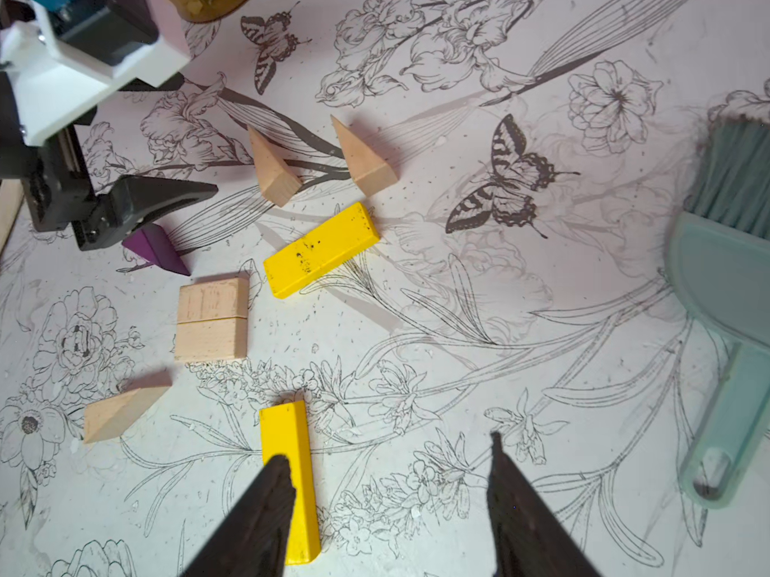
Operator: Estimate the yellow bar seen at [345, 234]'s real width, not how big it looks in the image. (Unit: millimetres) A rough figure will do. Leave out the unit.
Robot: 33
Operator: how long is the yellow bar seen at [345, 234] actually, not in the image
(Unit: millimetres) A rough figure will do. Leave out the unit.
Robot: 91
